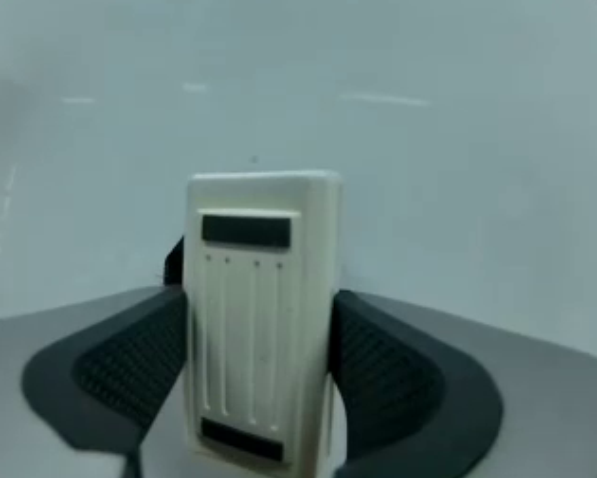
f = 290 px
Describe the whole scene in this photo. Two gripper fingers with textured inner pads reach in from the bottom corners and hold an upright, off-white block with vertical grooves and two dark strips on its face. Behind it is a smooth, pale, slightly glossy surface with a few faint light streaks, and a greyer area runs along the bottom. The picture is somewhat blurry and dim.
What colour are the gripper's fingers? Black or very dark grey
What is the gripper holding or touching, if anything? The gripper is holding a pale, rectangular plastic object with rounded corners between its two fingers.
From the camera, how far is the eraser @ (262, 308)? 9.0 centimetres.
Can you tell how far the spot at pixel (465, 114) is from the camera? 12.5 centimetres.
